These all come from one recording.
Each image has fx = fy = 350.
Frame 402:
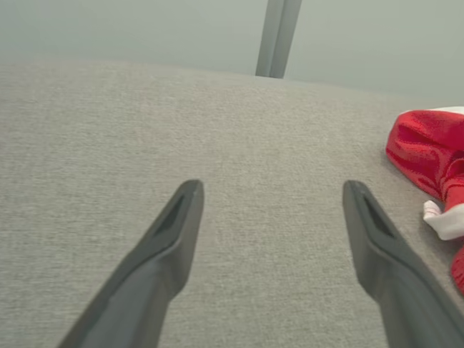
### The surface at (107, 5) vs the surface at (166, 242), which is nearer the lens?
the surface at (166, 242)

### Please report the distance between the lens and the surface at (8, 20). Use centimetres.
about 67.1 cm

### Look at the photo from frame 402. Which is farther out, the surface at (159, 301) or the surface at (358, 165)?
the surface at (358, 165)

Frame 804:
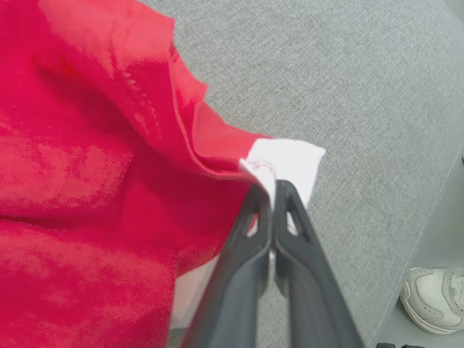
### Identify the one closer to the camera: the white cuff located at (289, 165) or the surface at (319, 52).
the white cuff located at (289, 165)

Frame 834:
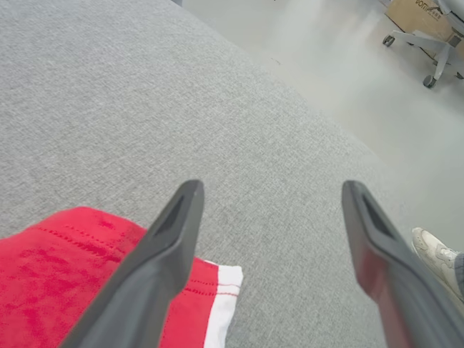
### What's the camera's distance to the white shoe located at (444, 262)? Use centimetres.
about 77.7 cm

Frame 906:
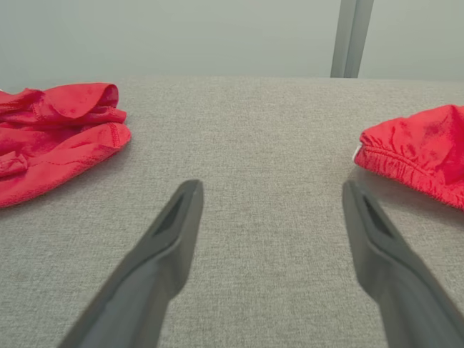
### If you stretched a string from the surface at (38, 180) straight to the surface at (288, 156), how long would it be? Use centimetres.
about 19.1 cm

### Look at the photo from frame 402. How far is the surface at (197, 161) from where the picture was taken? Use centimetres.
about 27.5 cm

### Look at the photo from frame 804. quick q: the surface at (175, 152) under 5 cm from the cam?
no

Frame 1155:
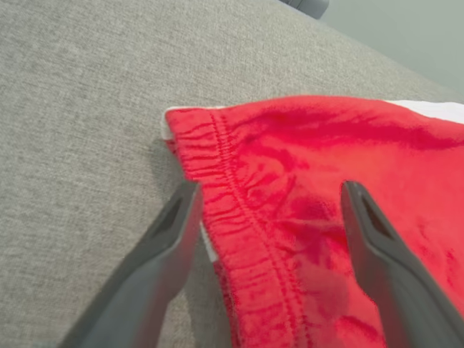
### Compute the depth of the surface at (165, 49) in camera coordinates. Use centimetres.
about 18.0 cm

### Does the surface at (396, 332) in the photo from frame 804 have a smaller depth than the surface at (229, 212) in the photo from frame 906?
no

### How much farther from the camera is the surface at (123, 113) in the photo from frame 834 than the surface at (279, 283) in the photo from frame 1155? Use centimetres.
13.5 cm

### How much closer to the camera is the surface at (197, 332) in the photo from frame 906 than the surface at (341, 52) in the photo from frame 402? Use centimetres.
58.1 cm

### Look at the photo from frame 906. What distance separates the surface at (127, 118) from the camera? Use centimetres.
about 36.4 cm

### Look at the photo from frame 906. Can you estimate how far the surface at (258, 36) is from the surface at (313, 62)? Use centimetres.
about 13.4 cm

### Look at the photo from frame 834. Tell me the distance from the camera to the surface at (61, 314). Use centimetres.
about 14.5 cm

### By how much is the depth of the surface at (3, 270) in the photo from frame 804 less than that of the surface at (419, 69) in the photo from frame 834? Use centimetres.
185.0 cm

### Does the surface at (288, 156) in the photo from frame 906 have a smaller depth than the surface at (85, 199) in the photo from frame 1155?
no

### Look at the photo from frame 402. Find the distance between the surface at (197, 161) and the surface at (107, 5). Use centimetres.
about 53.9 cm

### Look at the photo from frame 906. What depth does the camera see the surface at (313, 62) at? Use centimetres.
about 76.2 cm

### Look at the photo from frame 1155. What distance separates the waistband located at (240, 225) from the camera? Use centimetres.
about 13.0 cm

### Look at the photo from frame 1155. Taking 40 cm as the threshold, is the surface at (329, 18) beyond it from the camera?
yes

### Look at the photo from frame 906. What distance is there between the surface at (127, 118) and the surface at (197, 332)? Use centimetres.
about 24.1 cm

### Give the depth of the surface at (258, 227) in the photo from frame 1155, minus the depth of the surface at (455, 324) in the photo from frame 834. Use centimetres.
7.1 cm

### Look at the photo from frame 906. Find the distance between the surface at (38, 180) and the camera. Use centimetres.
about 25.9 cm

